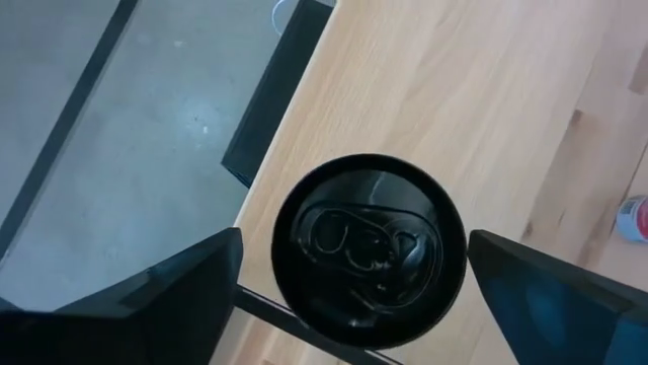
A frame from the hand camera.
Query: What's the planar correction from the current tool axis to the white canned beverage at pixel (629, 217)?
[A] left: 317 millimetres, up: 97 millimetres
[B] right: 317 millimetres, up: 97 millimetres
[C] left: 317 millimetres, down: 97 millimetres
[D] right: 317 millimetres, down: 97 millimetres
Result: [D] right: 317 millimetres, down: 97 millimetres
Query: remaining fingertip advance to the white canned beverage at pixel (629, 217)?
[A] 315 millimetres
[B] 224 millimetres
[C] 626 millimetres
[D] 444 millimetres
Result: [B] 224 millimetres
